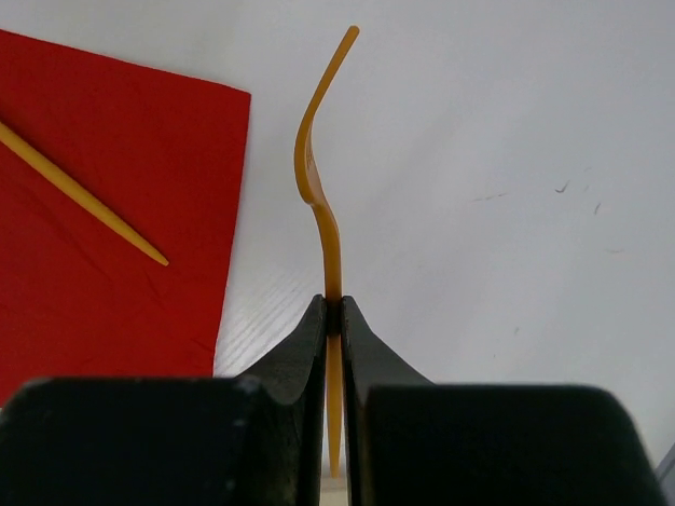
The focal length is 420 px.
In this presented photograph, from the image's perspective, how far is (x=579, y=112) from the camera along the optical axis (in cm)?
33.5

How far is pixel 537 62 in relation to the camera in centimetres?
31.8

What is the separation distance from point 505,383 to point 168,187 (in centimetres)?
29.0

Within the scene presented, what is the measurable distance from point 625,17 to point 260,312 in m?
0.372

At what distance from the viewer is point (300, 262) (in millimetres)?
279

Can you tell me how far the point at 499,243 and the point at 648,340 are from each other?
0.196 metres

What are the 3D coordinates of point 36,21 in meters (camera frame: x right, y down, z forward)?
(-0.160, -0.123, 0.223)

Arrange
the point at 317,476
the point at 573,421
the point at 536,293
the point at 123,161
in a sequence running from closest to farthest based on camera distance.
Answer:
the point at 573,421
the point at 317,476
the point at 123,161
the point at 536,293

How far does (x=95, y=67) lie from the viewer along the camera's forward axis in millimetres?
232

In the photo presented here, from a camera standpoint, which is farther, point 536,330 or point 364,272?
point 536,330

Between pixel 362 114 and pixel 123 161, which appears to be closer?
pixel 123 161

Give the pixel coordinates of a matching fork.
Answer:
[317, 177]

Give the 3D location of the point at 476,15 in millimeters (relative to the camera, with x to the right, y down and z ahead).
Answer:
(99, -170, 299)

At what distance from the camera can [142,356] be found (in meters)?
0.255

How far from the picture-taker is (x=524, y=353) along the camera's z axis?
0.343m

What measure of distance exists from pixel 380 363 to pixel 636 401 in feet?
1.394

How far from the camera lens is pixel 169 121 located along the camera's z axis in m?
0.246

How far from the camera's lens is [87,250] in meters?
0.240
